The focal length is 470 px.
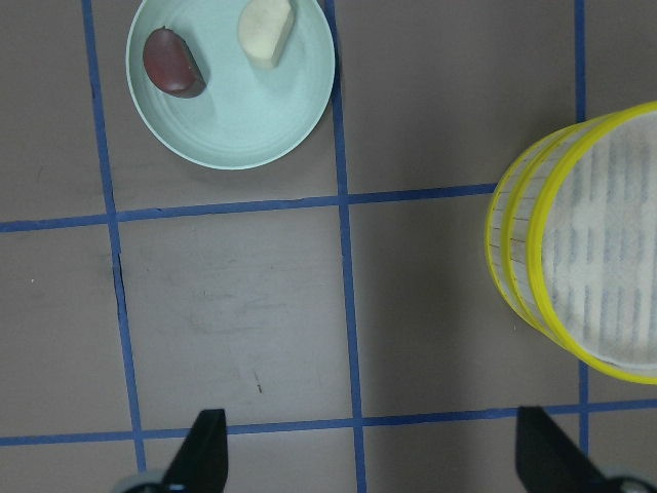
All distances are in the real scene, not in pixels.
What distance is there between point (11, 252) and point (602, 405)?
25.54 inches

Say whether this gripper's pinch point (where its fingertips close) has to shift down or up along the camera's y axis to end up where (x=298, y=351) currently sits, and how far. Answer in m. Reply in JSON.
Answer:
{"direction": "down", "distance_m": 0.055}

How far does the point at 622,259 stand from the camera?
40.1 centimetres

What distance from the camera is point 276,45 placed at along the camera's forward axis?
0.440 meters

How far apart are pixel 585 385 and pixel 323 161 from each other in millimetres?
363

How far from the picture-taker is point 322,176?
487 millimetres

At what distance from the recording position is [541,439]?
0.128 meters

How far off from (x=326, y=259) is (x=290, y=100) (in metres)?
0.166

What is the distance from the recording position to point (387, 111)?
47.8cm

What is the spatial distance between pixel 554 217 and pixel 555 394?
0.217 metres

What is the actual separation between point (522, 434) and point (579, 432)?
1.459 ft

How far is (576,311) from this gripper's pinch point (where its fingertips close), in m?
0.313

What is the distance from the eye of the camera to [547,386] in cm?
50.3

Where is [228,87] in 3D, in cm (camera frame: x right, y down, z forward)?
(-10.5, -15.9, 47.7)

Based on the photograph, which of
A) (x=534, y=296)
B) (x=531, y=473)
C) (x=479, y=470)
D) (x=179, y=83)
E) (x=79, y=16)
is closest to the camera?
(x=531, y=473)

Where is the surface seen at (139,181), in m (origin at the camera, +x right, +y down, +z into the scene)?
(-0.201, -0.067, 0.492)

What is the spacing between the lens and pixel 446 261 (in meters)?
0.492

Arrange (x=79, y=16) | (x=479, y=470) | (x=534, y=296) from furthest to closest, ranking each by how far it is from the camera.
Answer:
(x=479, y=470) → (x=79, y=16) → (x=534, y=296)

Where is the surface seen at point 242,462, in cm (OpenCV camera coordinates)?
(-9.9, 23.8, 52.1)

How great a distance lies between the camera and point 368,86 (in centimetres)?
47.6

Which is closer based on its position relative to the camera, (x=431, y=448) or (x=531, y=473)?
(x=531, y=473)

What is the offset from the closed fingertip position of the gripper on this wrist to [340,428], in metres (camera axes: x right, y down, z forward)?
(-0.004, 0.140, 0.354)

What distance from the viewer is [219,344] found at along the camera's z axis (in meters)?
0.508

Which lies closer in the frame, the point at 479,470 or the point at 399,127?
the point at 399,127

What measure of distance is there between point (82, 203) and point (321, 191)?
0.250 meters

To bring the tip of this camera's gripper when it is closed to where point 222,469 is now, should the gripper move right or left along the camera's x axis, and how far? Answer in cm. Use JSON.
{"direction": "left", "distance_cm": 4.5}

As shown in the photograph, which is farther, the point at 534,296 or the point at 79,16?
the point at 79,16
